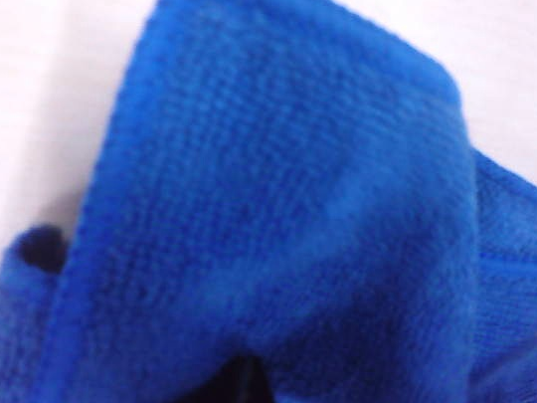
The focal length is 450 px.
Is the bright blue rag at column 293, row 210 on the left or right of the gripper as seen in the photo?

Right, no doubt.

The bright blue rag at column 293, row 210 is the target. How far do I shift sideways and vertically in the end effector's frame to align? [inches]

Go 0.4in to the right and 1.2in up.

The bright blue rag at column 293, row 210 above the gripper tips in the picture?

Yes.

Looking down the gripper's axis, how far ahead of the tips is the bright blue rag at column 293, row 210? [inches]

It's 0.4in.

